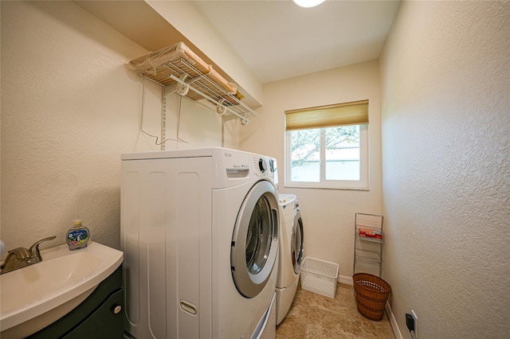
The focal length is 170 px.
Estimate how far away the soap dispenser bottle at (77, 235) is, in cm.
87.3
